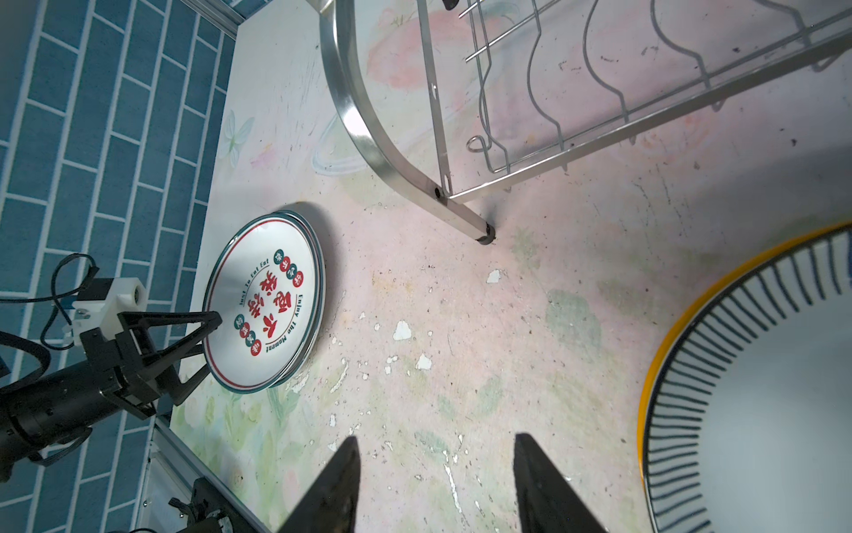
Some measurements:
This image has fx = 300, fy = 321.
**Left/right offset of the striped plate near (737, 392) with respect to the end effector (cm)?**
right: 14.4

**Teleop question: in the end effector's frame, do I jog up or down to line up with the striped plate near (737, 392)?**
down

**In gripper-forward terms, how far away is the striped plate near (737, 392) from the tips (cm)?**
4.1

